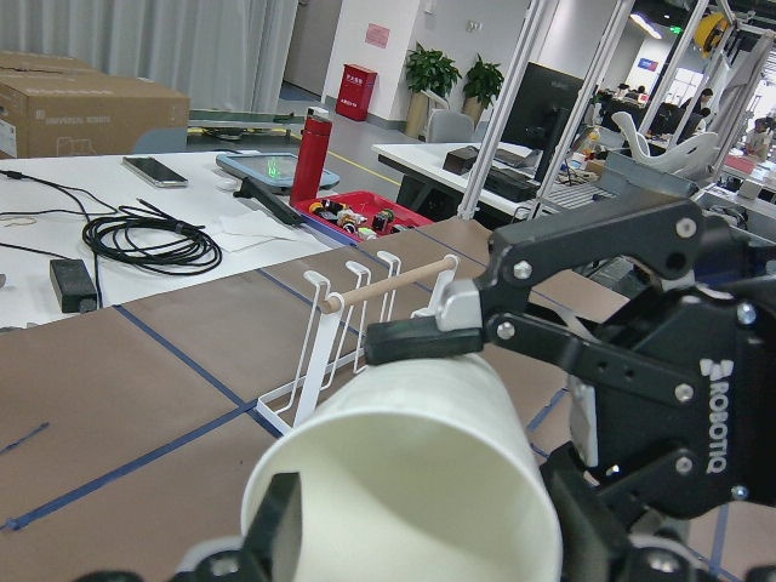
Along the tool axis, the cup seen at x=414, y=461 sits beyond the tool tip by 30mm.
